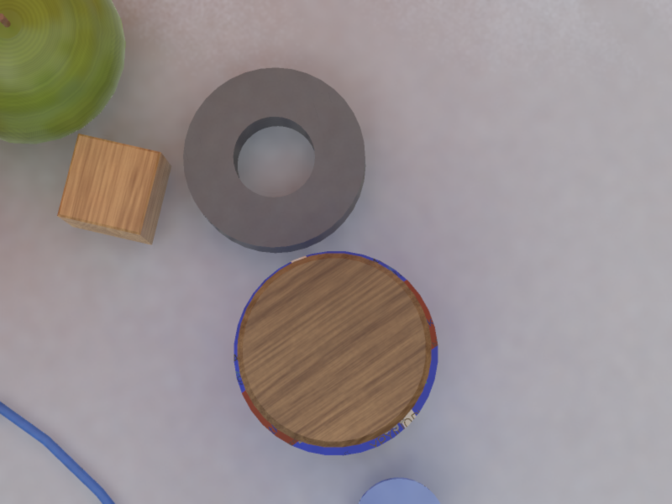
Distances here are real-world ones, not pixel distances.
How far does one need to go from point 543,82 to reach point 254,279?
141 millimetres

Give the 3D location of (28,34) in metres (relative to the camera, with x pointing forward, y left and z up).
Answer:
(0.572, 0.112, 0.079)

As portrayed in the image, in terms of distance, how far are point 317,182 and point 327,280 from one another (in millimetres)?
96

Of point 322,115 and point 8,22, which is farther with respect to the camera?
point 322,115

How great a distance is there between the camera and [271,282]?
0.52m

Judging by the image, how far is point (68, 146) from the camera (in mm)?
635

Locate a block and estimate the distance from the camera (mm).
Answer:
(114, 189), 599 mm

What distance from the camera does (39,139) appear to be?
598mm

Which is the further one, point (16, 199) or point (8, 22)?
point (16, 199)

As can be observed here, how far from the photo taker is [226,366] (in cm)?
62.3

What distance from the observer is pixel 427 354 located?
52.0 centimetres

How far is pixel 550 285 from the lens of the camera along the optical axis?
62.3 cm

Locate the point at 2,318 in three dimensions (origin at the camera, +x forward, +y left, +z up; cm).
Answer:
(62.8, 13.3, -2.7)

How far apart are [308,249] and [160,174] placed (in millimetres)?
67

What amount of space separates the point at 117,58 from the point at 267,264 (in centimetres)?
10.1

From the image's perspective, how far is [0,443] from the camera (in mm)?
622

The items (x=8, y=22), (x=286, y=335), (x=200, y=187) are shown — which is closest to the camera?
(x=286, y=335)

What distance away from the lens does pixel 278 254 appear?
62.8cm
